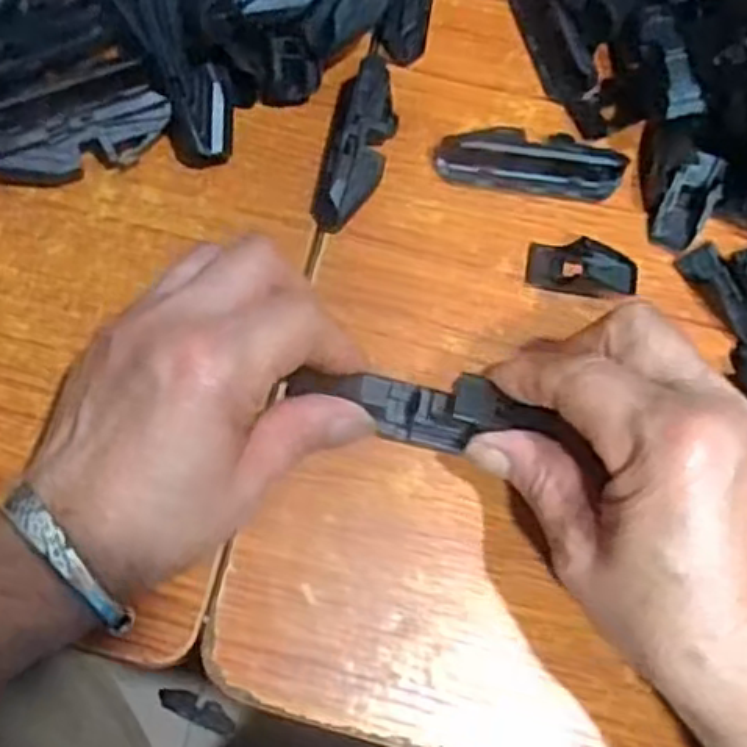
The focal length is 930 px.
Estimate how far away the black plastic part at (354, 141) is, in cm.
37.1
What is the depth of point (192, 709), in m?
0.862
